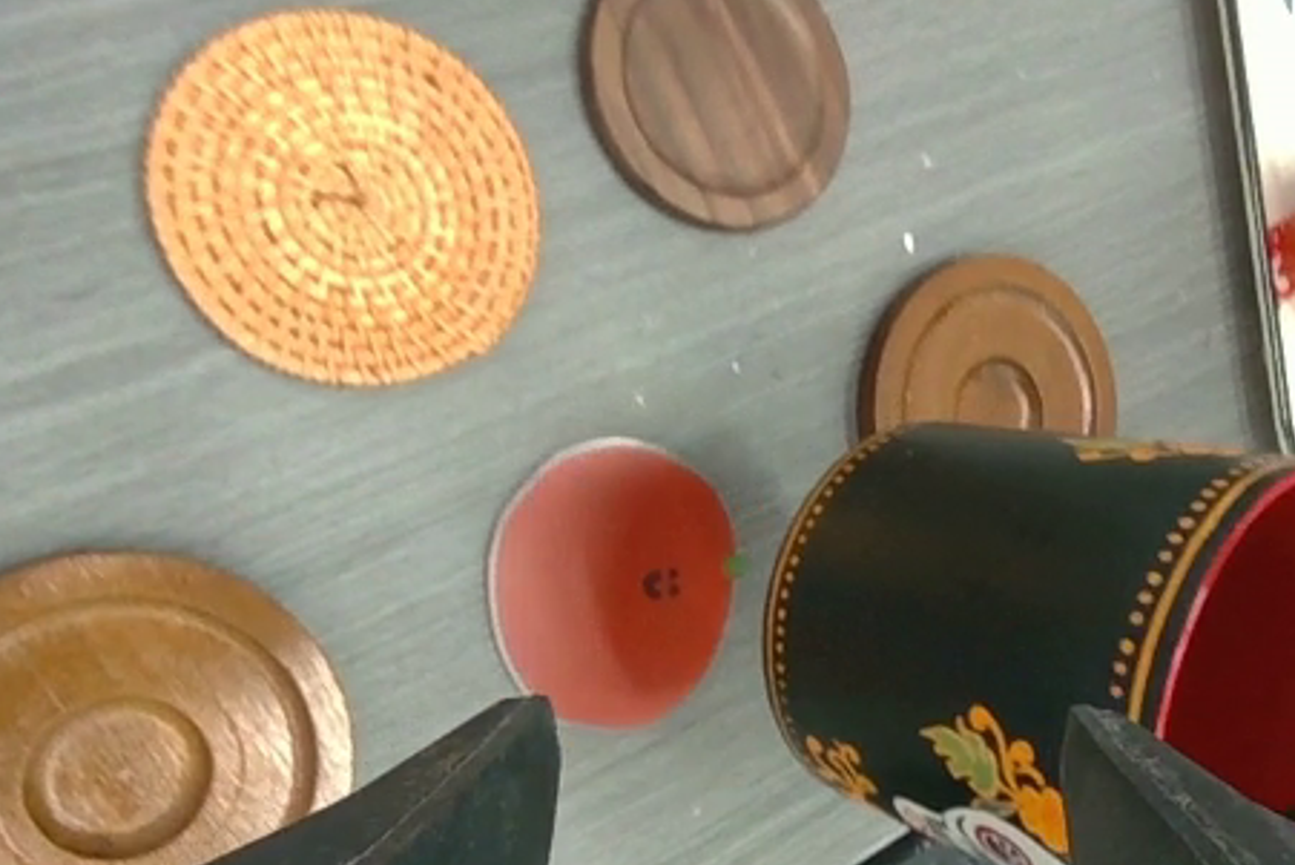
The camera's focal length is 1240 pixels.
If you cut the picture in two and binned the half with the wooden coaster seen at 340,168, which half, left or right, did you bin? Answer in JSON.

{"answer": "left"}

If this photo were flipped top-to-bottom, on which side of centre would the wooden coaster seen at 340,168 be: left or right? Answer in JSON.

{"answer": "left"}

